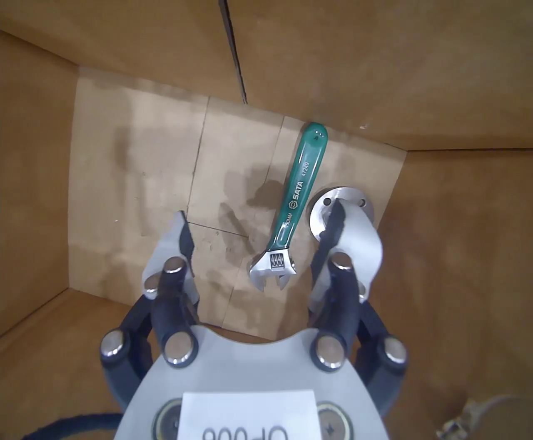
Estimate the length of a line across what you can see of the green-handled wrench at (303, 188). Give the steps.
Actual span ≈ 13.5 cm
Endpoints: (270, 276), (326, 130)
Apparent span = √((326 - 270)² + (276 - 130)²) = 156 px
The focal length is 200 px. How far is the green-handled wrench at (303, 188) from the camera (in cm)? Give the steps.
Depth = focal length × actual span / apparent span = 200 × 13.5 / 156 = 17.3 cm
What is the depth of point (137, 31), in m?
0.078
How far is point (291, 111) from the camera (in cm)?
14.4
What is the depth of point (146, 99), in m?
0.159
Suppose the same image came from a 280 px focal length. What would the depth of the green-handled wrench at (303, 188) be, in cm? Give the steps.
Depth = focal length × actual span / apparent span = 280 × 13.5 / 156 = 24.2 cm
